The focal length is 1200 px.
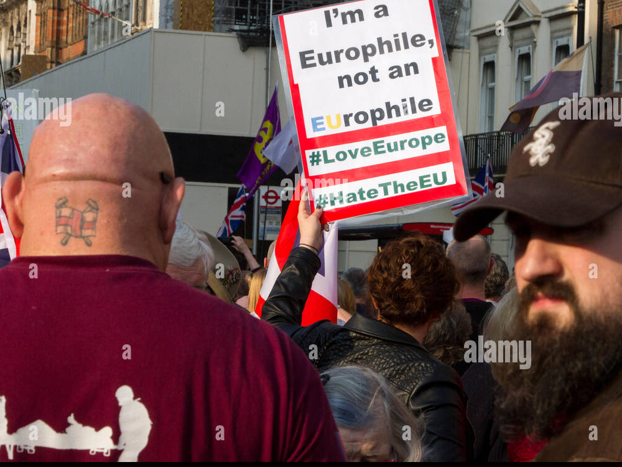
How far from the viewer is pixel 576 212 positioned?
2.02 meters

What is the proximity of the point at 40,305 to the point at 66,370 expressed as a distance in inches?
5.9

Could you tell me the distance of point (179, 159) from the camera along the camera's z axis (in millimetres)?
30224

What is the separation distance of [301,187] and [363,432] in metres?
2.38

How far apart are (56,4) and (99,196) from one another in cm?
7307

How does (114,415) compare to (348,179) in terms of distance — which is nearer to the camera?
(114,415)

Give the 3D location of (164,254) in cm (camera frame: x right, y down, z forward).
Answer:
(-32, 5, 264)

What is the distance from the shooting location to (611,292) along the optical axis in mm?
2004

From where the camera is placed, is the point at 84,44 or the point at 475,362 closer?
the point at 475,362

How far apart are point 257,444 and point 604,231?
829mm

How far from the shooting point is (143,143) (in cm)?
260

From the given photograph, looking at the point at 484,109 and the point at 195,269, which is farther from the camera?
the point at 484,109

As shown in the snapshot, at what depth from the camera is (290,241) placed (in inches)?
228

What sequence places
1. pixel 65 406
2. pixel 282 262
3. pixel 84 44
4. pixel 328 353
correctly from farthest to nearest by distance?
pixel 84 44, pixel 282 262, pixel 328 353, pixel 65 406

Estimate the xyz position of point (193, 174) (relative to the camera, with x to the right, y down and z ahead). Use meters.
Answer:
(-2.92, -1.48, 29.99)

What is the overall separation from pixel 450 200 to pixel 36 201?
3.49 metres

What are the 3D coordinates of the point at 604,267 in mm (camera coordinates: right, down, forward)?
(493, 57, 2019)

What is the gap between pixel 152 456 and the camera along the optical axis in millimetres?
2346

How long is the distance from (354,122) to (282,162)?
11.3 ft

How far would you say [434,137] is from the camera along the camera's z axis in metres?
5.90

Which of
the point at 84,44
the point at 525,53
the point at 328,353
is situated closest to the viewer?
the point at 328,353

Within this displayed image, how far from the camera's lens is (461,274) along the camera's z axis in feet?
20.6
